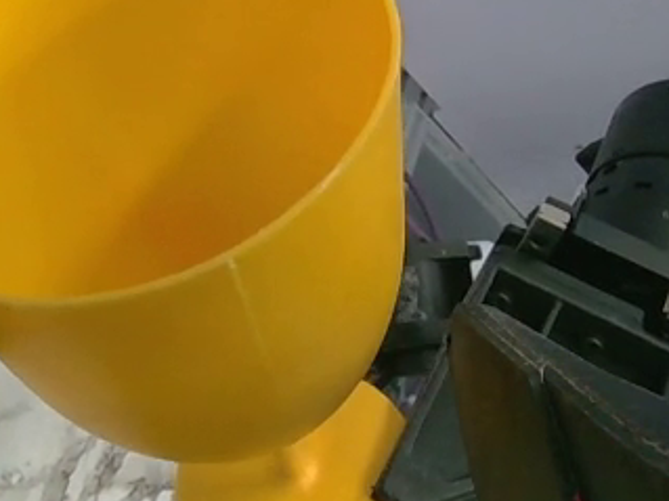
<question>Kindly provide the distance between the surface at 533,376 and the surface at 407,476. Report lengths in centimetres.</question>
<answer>I get 13.4 centimetres.</answer>
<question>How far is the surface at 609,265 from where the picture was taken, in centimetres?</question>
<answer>It's 26.2 centimetres away.</answer>
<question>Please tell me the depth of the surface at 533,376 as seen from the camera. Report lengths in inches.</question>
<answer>Somewhere near 4.4 inches.</answer>
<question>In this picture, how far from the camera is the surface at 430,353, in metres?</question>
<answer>0.534 metres, roughly.</answer>
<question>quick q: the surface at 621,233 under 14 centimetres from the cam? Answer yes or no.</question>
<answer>no</answer>
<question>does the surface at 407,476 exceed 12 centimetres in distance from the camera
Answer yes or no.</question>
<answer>yes</answer>
